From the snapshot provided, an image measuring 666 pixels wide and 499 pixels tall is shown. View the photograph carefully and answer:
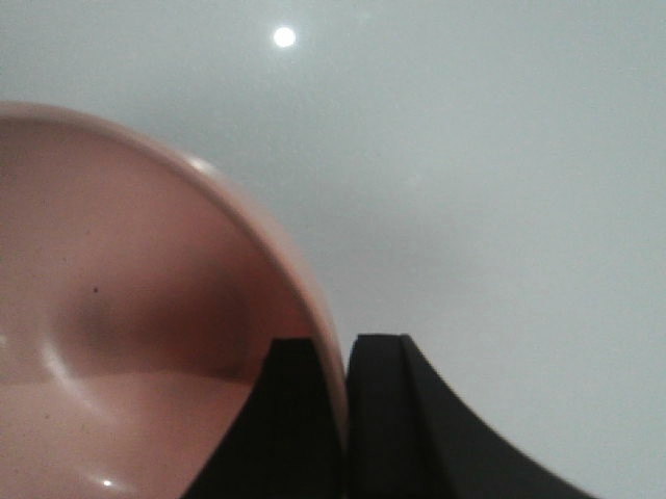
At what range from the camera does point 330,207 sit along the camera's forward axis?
0.766ft

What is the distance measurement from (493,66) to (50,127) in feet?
0.637

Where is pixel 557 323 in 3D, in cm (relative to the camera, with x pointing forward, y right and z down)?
(23.3, 10.2, 3.9)

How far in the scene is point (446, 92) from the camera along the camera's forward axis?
0.242 metres

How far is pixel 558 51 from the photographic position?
0.799 ft

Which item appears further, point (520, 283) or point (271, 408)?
point (520, 283)

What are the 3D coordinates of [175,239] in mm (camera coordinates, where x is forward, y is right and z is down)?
(145, -44, 1)

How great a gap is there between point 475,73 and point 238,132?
0.114 m

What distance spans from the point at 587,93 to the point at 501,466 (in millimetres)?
219

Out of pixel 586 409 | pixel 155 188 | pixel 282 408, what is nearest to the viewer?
pixel 282 408

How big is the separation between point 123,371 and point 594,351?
7.72 inches

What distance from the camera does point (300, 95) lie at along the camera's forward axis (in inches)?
9.49

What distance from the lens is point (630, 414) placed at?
0.228m

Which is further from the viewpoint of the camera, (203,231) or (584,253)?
(584,253)

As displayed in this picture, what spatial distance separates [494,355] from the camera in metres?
0.232

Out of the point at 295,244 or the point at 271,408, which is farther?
the point at 295,244

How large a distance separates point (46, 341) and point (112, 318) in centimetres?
2.2

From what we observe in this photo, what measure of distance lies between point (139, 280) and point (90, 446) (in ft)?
0.177

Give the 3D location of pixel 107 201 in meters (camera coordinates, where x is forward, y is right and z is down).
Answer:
(0.140, -0.061, -0.010)

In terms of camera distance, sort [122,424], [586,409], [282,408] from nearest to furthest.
[282,408] → [122,424] → [586,409]

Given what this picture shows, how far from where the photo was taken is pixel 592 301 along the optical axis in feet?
0.766

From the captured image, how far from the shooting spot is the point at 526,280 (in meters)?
0.235

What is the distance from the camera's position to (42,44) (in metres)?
0.242
